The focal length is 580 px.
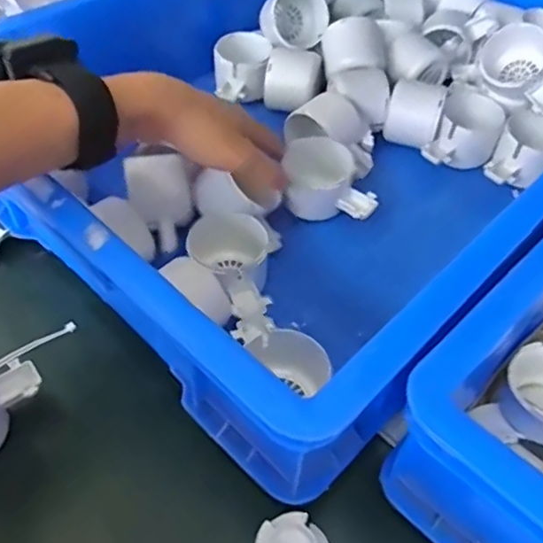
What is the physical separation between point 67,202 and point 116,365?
0.426 feet

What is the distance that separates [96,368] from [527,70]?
18.48 inches

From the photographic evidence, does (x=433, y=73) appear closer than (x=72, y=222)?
No

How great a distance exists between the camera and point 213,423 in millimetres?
364

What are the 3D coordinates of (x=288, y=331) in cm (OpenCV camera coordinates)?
(1.1, 4.0, 37.2)

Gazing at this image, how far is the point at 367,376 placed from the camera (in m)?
0.270

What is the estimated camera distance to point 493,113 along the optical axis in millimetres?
536

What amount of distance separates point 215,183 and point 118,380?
0.166 m

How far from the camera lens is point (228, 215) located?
429 mm

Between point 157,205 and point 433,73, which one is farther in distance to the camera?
point 433,73

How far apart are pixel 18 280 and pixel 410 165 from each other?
0.360 meters

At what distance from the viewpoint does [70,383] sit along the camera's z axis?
0.407m

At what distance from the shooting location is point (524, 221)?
34.0cm

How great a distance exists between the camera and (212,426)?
364mm

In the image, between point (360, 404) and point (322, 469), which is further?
point (322, 469)

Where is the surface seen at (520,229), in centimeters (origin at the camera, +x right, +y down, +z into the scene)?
(14.6, -2.4, 33.7)

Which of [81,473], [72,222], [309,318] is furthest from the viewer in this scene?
[309,318]

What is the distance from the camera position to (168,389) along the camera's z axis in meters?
0.400

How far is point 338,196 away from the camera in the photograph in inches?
18.63

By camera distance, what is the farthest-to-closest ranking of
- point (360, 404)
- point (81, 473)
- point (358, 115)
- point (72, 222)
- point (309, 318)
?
1. point (358, 115)
2. point (309, 318)
3. point (81, 473)
4. point (72, 222)
5. point (360, 404)

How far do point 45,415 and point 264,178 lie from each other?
22.4cm

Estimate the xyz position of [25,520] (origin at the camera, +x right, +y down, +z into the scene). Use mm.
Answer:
(-151, 153, 349)

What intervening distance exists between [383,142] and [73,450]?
38.1cm
